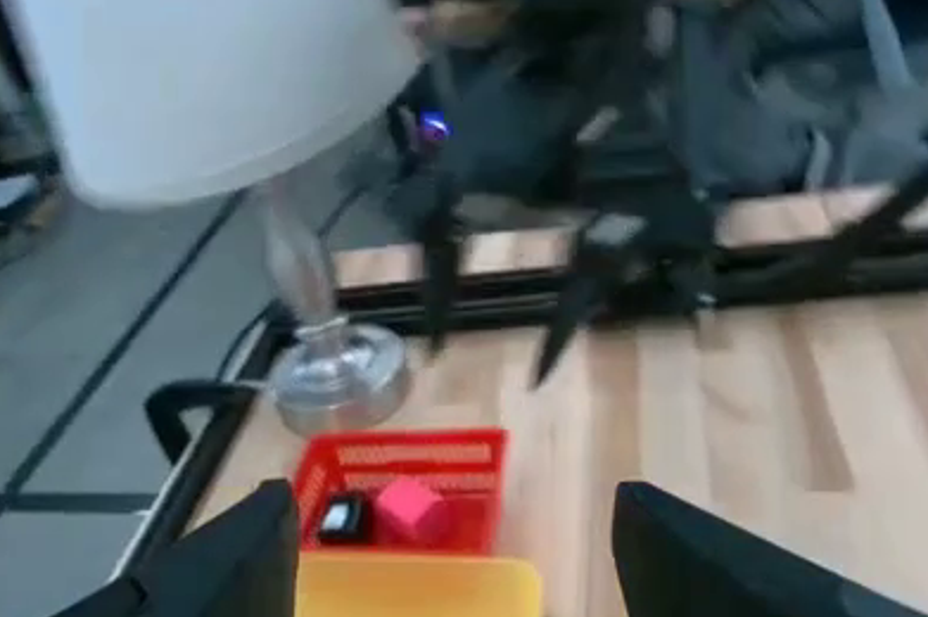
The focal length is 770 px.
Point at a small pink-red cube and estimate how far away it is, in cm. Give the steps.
Pixel: (411, 509)
Opposite edges: (376, 493), (448, 529)
Apparent span = √((448 − 376)² + (529 − 493)²) = 80 px
Physical span ≈ 5.7 cm
Depth = focal length × physical span ÷ apparent span = 770 × 5.7 ÷ 80 = 54.9 cm
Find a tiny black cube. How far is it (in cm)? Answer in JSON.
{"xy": [347, 511], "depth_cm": 55.2}
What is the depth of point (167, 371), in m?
2.540
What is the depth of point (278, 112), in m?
0.454
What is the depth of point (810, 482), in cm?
51.1
